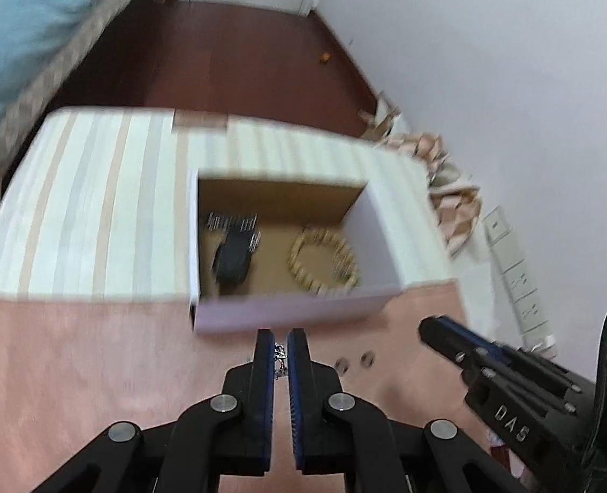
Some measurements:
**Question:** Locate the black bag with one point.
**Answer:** not in view

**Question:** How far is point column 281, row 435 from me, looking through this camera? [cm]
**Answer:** 24.5

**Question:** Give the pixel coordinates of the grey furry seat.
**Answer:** can't see any grey furry seat

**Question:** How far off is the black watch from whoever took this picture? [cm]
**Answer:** 25.9

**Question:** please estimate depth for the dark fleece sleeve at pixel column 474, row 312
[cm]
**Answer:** dark fleece sleeve not visible

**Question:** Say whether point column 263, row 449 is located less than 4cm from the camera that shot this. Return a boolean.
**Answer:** false

